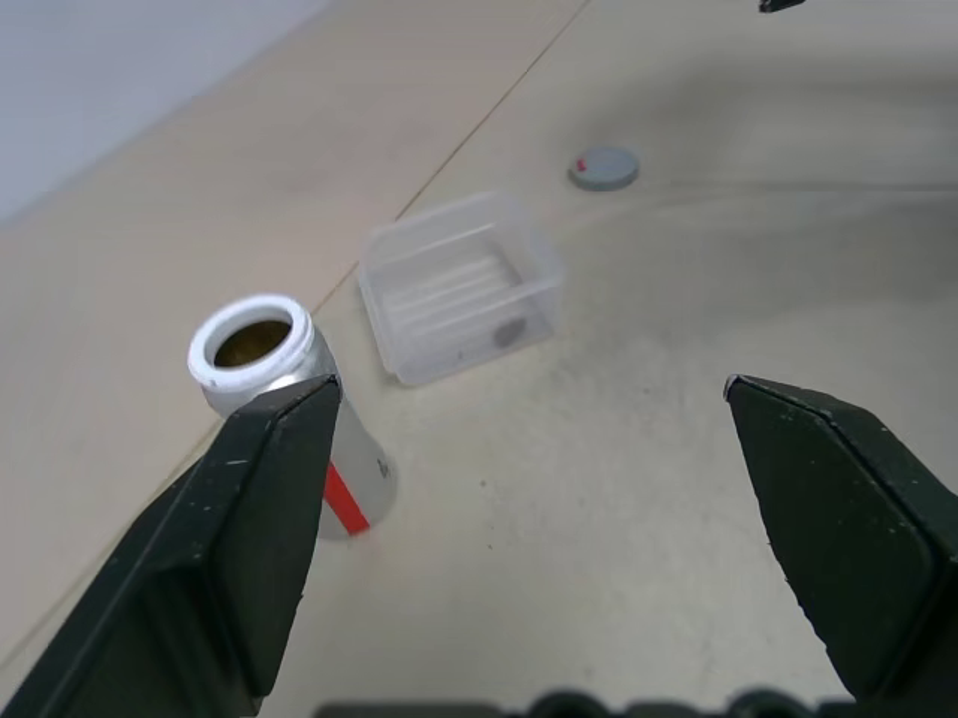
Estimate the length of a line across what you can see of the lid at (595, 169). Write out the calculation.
True span: about 4.7 cm
Edge pixels: (569, 169), (638, 169)
Apparent span = 638 - 569 = 69 px
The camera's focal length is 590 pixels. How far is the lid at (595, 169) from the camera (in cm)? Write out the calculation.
Depth = focal length * true span / apparent span = 590 * 4.7 / 69 = 40.2 cm
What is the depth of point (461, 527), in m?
0.26
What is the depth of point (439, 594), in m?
0.24
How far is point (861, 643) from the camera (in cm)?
6.7
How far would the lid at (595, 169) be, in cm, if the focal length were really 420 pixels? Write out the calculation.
Depth = focal length * true span / apparent span = 420 * 4.7 / 69 = 28.6 cm
